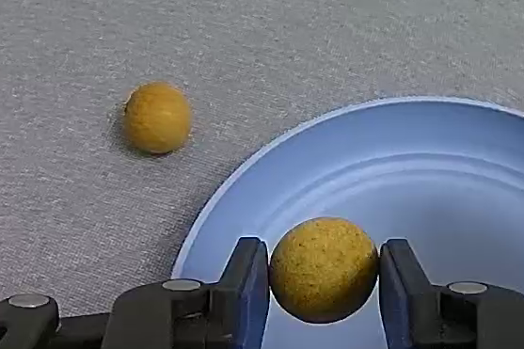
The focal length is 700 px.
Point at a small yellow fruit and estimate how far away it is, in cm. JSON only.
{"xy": [322, 268], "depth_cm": 14.1}
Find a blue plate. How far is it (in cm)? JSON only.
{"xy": [469, 171], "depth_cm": 27.6}
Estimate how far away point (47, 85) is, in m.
0.288
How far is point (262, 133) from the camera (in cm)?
28.9
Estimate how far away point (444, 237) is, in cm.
26.0
